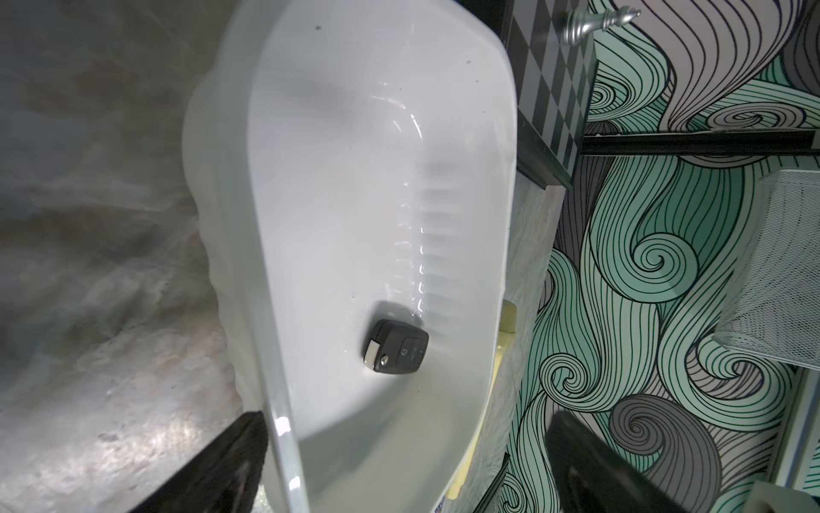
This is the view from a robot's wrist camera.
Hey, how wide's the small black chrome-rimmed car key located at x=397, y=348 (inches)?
1.3
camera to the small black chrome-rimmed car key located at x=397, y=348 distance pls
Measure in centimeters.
19.6
